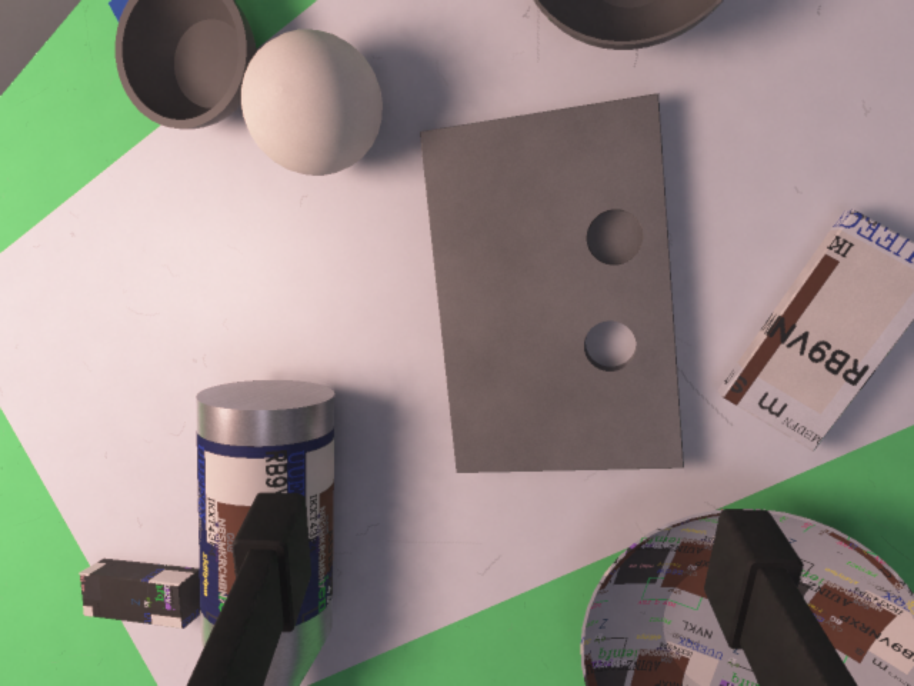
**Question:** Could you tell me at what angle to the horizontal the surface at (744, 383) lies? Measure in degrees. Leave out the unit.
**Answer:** 1

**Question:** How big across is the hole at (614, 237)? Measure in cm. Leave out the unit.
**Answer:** 2.2

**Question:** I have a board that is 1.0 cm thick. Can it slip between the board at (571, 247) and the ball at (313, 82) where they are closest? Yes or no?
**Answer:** Yes

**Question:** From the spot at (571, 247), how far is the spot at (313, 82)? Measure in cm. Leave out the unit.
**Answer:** 11.9

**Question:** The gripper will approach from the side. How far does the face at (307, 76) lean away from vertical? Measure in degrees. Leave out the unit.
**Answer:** 66

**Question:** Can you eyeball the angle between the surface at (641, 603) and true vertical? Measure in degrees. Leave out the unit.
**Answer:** 54

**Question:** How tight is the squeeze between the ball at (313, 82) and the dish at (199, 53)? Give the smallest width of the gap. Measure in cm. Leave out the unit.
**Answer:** 0.8

